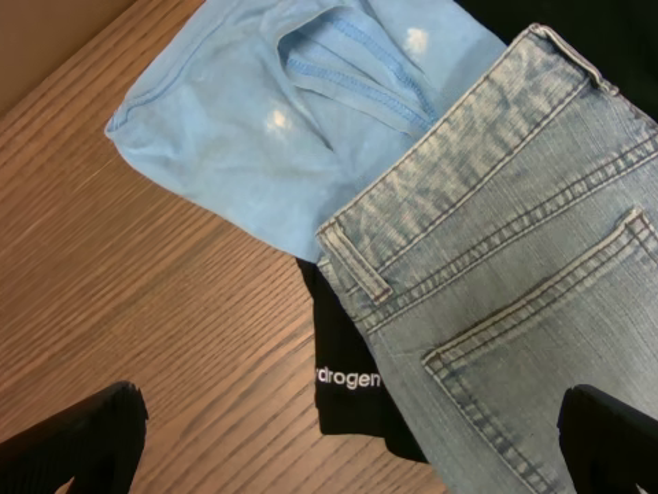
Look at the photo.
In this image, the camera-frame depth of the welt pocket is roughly 8.6 in.
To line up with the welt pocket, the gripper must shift right.
